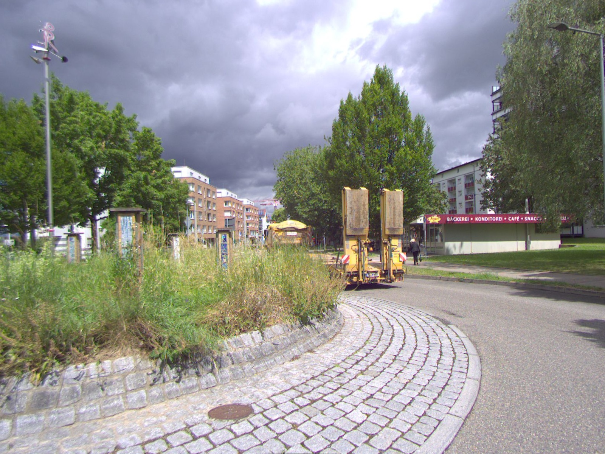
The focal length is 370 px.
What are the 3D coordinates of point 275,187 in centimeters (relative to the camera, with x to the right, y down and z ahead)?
(-551, -769, 7507)

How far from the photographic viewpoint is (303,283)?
223 inches

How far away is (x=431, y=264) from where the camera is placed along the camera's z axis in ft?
65.8

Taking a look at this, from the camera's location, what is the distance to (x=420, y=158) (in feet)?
70.9

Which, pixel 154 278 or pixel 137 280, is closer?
pixel 137 280

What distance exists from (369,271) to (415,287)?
161 centimetres

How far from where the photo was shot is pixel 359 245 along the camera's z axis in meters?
12.6

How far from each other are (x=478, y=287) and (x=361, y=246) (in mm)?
3937

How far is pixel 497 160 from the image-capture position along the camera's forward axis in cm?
4059

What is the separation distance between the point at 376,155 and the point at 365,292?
34.9ft

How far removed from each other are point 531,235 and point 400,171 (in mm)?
21070

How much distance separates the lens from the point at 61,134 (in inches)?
1111

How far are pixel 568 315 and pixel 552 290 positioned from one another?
3.82 meters

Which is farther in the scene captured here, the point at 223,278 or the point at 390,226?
the point at 390,226

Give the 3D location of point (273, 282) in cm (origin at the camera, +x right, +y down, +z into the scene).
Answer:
(-41, 75, 526)

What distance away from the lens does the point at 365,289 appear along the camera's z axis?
1206 centimetres

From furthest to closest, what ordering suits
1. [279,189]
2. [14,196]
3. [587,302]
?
[279,189]
[14,196]
[587,302]

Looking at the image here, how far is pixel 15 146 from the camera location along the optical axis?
1829cm

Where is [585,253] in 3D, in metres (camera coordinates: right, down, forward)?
(15.88, 1.41, 20.80)

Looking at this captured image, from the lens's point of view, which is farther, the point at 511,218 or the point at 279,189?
the point at 279,189

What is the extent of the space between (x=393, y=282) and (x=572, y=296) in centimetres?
535

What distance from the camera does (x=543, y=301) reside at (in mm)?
9154

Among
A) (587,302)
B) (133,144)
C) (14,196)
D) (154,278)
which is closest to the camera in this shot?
(154,278)
